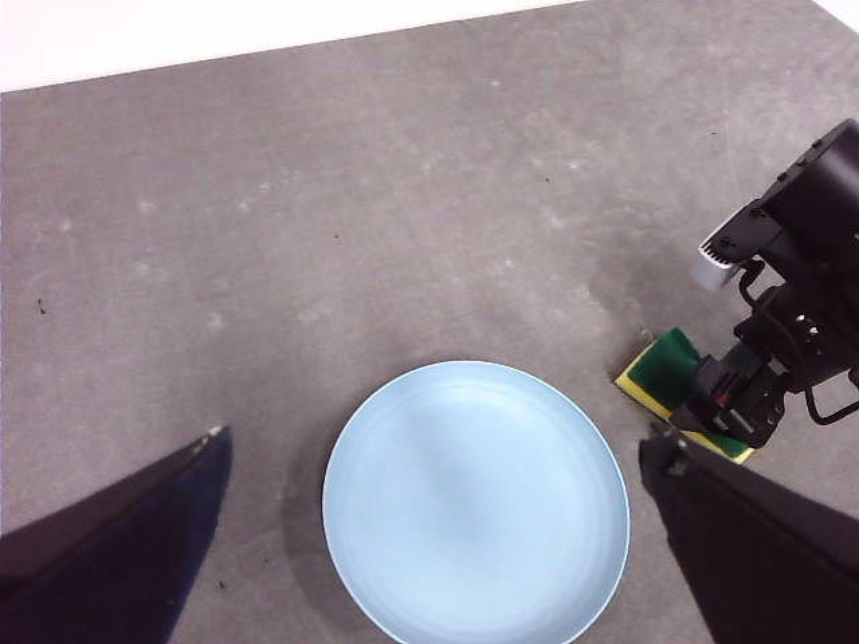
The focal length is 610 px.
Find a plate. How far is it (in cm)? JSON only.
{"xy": [478, 502], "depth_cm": 42.2}
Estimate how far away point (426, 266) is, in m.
0.55
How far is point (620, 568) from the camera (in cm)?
39.2
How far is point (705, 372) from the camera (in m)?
0.42
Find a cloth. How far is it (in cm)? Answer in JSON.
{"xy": [663, 370], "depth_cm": 46.8}
